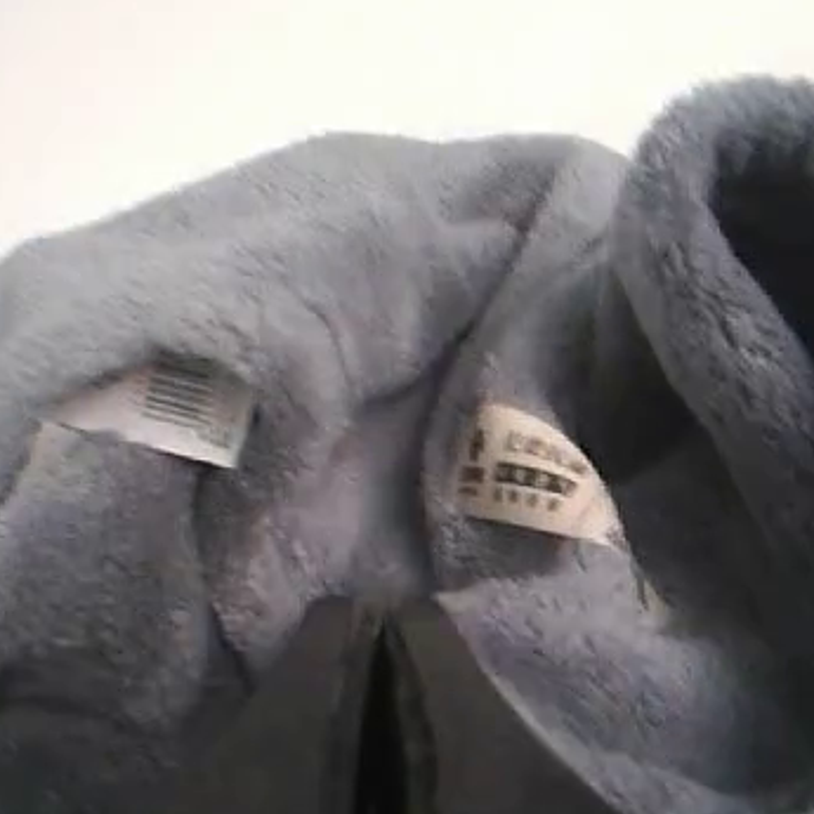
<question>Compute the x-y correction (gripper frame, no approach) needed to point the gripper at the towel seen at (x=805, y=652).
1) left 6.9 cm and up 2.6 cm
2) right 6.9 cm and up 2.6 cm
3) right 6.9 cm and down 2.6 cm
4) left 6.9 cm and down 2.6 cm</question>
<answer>3</answer>
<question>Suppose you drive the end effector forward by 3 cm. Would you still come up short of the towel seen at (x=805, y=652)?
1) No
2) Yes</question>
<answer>2</answer>
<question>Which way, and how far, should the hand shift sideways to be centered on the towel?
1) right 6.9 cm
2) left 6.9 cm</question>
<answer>1</answer>
